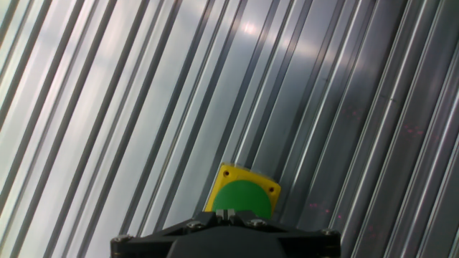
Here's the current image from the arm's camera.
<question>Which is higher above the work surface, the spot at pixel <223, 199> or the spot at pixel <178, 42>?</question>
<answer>The spot at pixel <223, 199></answer>
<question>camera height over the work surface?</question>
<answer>Around 41.5 cm</answer>
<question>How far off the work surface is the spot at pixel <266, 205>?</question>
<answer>Around 8.7 cm</answer>
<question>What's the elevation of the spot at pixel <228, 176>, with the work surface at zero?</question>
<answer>Around 6.7 cm</answer>
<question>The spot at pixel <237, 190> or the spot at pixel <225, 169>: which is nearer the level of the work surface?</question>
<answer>The spot at pixel <225, 169></answer>
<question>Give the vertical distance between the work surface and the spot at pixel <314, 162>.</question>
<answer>Around 0.0 cm</answer>
